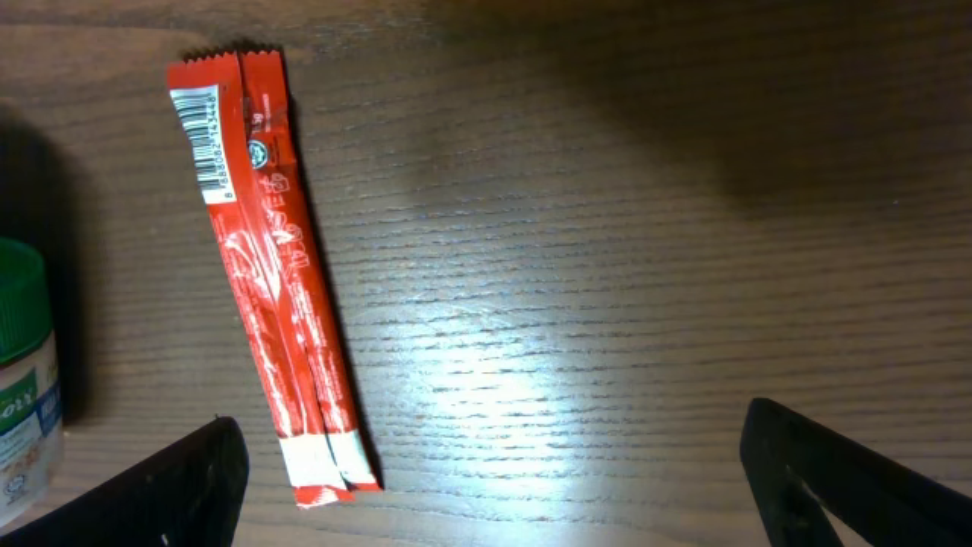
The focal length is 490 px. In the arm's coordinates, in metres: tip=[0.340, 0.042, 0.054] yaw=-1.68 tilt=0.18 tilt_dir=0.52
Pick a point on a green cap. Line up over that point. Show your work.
Green cap: pixel (25, 304)
Going straight down, the gripper lands at: (504, 324)
Offset right in the image ≈ -0.148 m
Offset up in the image ≈ 0.007 m
Image right, in the arm's axes = (cos(yaw), sin(yaw)) = (cos(-1.68), sin(-1.68)) = (-0.109, -0.994)
Image up, in the arm's axes = (-sin(yaw), cos(yaw)) = (0.994, -0.109)
Move = offset right × image right + offset up × image up = -0.148 × (-0.109, -0.994) + 0.007 × (0.994, -0.109) = (0.023, 0.146) m
New position = tip + move = (0.340, 0.042) + (0.023, 0.146) = (0.363, 0.188) m
Distance to move = √(0.023² + 0.146²) = 0.148 m
Lined up already (within 0.02 m)? 0.148 ≥ 0.02, so no
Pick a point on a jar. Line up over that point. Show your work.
Jar: pixel (32, 433)
Going straight down, the gripper lands at: (504, 324)
Offset right in the image ≈ -0.152 m
Offset up in the image ≈ -0.036 m
Image right, in the arm's axes = (cos(yaw), sin(yaw)) = (cos(-1.68), sin(-1.68)) = (-0.109, -0.994)
Image up, in the arm's axes = (-sin(yaw), cos(yaw)) = (0.994, -0.109)
Move = offset right × image right + offset up × image up = -0.152 × (-0.109, -0.994) + (-0.036) × (0.994, -0.109) = (-0.019, 0.155) m
New position = tip + move = (0.340, 0.042) + (-0.019, 0.155) = (0.321, 0.197) m
Distance to move = √((-0.019)² + 0.155²) = 0.156 m
Lined up already (within 0.02 m)? 0.156 ≥ 0.02, so no
